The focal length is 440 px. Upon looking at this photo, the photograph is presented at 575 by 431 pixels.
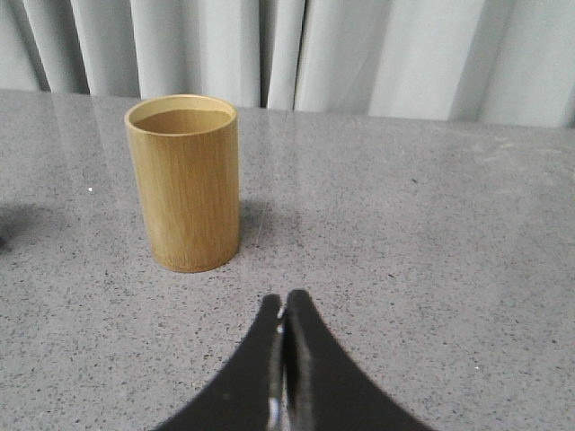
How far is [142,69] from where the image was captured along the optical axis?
67.8cm

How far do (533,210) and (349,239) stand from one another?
21.2 centimetres

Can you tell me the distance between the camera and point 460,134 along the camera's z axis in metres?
0.634

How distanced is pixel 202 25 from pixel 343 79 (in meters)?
0.222

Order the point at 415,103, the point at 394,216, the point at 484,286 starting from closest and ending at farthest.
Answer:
the point at 484,286
the point at 394,216
the point at 415,103

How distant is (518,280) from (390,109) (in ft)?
1.278

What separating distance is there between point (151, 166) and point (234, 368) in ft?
0.855

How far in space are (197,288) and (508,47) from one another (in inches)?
22.48

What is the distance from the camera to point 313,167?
1.768ft

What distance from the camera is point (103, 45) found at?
67.9cm

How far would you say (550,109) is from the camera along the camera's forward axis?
2.199 ft

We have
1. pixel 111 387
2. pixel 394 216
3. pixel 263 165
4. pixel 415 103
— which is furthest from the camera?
pixel 415 103

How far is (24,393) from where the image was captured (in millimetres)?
278

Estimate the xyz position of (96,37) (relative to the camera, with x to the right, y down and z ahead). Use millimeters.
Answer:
(-282, -252, 669)

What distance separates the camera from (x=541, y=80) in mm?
654

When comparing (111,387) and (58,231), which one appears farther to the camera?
(58,231)

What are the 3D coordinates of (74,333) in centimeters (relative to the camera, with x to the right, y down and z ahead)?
(-15.0, 9.2, 31.8)

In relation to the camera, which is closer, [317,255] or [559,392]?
[559,392]

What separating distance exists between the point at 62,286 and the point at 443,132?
1.712 ft

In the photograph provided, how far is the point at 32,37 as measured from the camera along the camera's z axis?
2.208 feet

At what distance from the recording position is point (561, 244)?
428 millimetres

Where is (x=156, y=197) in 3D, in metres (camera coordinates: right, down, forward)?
(-0.097, -0.005, 0.334)

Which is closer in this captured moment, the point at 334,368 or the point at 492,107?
the point at 334,368
